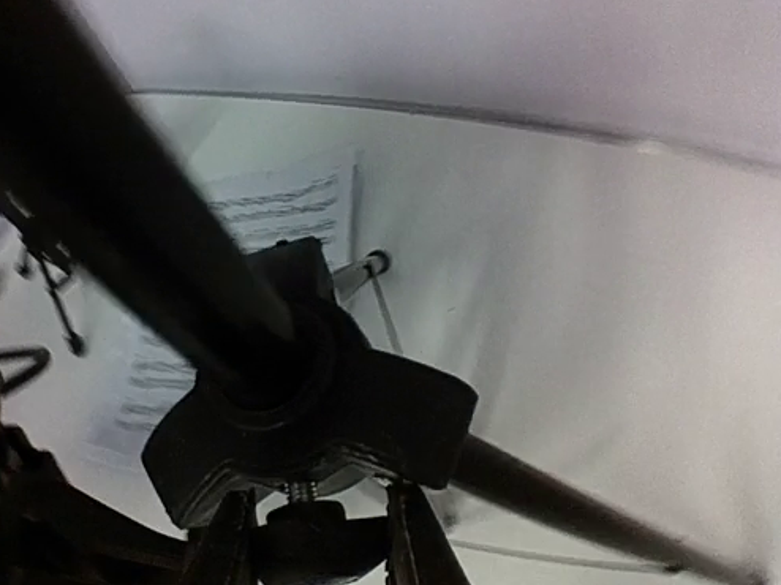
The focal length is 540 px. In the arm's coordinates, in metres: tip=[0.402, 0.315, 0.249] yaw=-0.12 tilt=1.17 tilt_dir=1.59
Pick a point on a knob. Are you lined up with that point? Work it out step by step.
Knob: at (302, 555)
Going straight down, the gripper lands at: (449, 573)
Gap right in the image ~ 0.004 m
Gap up in the image ~ -0.010 m, after correcting for the viewing angle (in raw pixels, the point is above the landing spot)
Image right, in the arm's axes = (cos(yaw), sin(yaw)) = (cos(-0.12), sin(-0.12)) = (0.993, -0.120)
Image up, in the arm's axes = (-sin(yaw), cos(yaw)) = (0.120, 0.993)
Move = gap right * image right + gap up * image up = 0.004 * (0.993, -0.120) + (-0.010) * (0.120, 0.993) = (0.003, -0.010) m
Goal = tip + move = (0.402, 0.315) + (0.003, -0.010) = (0.405, 0.305) m
Length of the move = sqrt(0.003**2 + (-0.010)**2) = 0.010 m
Lined up (within 0.02 m)? 0.010 < 0.02, so yes
